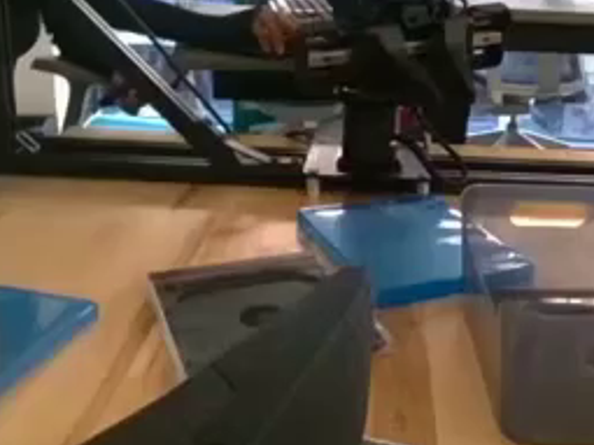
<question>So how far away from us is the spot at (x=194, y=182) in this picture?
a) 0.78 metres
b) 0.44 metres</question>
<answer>a)</answer>
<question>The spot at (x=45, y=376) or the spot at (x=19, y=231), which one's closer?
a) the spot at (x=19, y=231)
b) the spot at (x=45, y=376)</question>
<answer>b)</answer>
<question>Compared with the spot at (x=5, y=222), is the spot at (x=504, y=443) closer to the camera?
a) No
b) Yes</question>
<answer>b)</answer>
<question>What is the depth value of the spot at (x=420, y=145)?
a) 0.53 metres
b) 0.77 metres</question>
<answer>b)</answer>
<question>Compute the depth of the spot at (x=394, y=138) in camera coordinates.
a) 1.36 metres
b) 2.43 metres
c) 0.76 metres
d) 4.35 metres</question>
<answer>c)</answer>
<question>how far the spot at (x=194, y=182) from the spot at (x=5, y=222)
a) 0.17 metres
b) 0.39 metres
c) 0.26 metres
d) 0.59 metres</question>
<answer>a)</answer>
